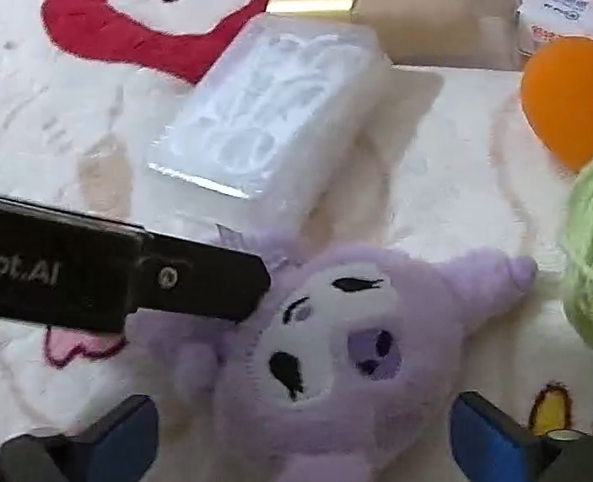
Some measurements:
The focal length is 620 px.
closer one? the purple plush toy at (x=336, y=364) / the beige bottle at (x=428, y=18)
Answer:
purple plush toy
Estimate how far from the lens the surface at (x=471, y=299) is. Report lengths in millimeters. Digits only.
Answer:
170
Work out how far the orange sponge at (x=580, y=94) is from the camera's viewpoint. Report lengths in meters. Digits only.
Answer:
0.182
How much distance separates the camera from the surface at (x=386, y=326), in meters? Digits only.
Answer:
0.158
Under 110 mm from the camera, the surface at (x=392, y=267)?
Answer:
nope
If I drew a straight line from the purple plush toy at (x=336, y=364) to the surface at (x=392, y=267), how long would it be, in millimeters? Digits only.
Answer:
36
